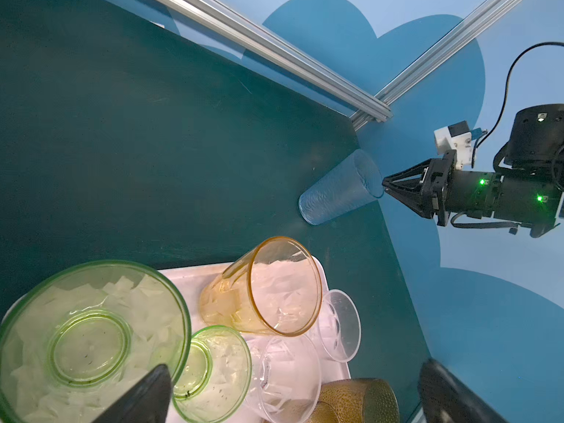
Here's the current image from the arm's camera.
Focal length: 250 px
[request] I want to know how far the spot at pixel (465, 200) is from the spot at pixel (360, 168). [centimetres] A rough figure will do.
[reply] 15
[request] What distance separates the spot at pixel (362, 367) from the spot at pixel (132, 214) (centimetres)? A rough figure will do.
[reply] 44
[request] Which one is farther, camera-wise: the spot at pixel (223, 414) or the spot at pixel (132, 214)?
[reply] spot at pixel (132, 214)
[request] Please tell me the depth of the spot at pixel (360, 168) as seen from the camera. [centimetres] A rough figure will do.
[reply] 40
